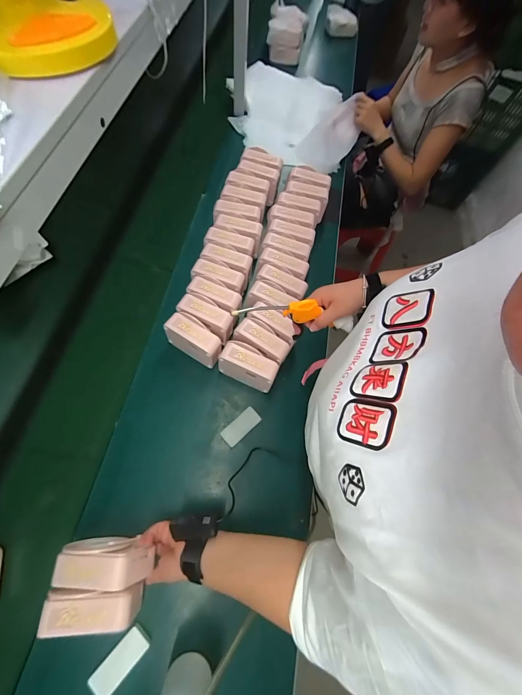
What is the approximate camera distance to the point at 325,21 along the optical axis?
4.342 ft

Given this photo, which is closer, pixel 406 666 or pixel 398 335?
pixel 406 666

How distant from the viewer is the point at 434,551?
0.170m

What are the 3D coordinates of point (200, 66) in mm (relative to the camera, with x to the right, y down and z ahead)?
(-188, -873, 902)

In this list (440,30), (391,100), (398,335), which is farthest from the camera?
(391,100)

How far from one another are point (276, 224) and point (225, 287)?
0.785ft

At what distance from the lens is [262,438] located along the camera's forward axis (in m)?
0.643

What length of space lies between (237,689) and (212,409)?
1.602ft

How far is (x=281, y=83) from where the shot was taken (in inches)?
42.43

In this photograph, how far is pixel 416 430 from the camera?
0.216 metres

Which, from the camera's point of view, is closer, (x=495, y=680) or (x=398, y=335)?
(x=495, y=680)

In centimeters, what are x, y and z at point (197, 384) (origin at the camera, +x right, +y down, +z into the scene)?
(-15.0, 8.8, 69.3)

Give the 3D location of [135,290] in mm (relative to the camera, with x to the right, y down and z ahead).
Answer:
(-341, -157, 793)

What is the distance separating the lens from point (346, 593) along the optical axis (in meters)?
0.249

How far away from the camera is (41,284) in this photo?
0.779m

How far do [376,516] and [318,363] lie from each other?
0.403m

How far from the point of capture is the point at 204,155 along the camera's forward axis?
1212mm

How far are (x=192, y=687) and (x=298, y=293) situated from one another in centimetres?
70.6

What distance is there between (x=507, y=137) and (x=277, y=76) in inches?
52.17

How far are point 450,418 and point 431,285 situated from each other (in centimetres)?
14.3

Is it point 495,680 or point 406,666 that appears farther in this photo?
point 406,666

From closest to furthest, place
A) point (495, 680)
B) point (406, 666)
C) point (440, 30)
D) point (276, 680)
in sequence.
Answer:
point (495, 680) → point (406, 666) → point (276, 680) → point (440, 30)

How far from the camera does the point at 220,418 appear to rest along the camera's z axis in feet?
2.151
